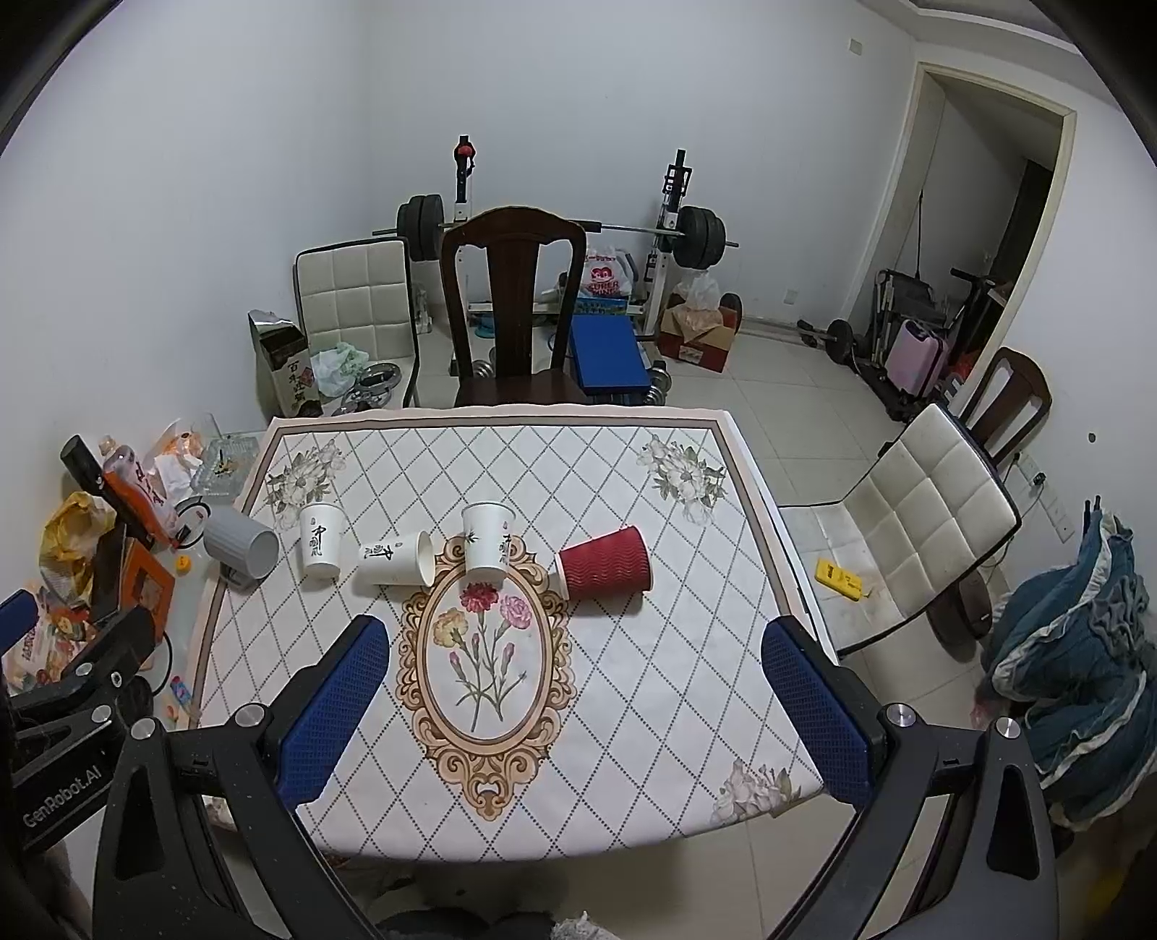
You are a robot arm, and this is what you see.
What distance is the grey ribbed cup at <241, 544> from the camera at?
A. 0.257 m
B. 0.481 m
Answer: B.
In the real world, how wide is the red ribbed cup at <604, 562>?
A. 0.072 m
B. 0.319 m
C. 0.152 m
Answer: A.
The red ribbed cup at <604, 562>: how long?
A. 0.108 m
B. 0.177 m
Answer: A.
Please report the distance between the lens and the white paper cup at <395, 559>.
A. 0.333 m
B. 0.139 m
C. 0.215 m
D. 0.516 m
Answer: D.
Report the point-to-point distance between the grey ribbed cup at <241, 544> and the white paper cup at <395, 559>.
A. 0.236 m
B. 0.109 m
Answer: A.
